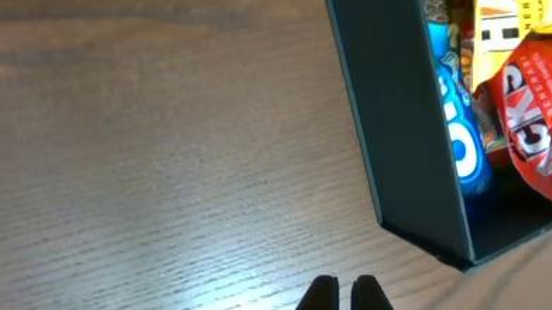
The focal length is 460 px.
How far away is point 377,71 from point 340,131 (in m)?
0.048

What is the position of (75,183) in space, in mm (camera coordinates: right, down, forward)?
(-90, 13, 224)

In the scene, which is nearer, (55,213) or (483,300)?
(55,213)

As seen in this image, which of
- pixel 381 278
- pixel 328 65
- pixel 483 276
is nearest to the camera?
pixel 328 65

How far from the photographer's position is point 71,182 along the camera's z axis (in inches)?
8.80

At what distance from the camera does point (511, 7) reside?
19.9cm

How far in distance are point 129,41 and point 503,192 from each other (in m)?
0.219

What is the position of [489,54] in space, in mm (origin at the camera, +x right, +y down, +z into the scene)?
(107, -51, 216)

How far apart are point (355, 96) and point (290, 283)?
4.34 inches

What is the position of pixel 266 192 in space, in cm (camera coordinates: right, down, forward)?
(-0.4, 2.0, 24.8)

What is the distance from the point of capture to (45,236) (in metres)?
0.224

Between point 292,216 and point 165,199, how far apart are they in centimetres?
6.6

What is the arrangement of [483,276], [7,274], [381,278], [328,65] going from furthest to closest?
1. [483,276]
2. [381,278]
3. [328,65]
4. [7,274]

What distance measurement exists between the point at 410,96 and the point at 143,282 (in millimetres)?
157

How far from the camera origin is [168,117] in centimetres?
23.1

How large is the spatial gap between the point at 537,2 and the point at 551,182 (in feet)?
0.316

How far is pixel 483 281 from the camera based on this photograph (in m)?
0.295

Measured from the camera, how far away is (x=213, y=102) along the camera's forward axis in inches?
9.28

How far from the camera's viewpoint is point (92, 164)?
225mm

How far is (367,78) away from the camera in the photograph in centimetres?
23.1

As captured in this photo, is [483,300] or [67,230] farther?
[483,300]

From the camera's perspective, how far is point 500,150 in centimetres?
25.9

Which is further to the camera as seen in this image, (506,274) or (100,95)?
(506,274)
